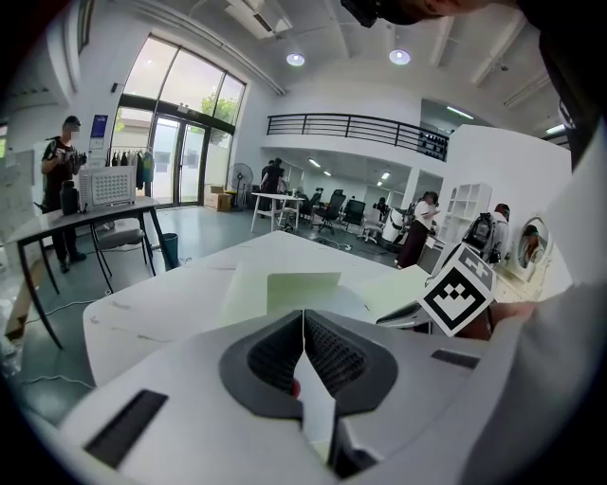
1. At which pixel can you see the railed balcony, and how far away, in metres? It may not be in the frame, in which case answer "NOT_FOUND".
(346,129), 4.0 metres
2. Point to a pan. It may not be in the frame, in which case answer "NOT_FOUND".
NOT_FOUND
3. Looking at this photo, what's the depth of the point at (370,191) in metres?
7.4
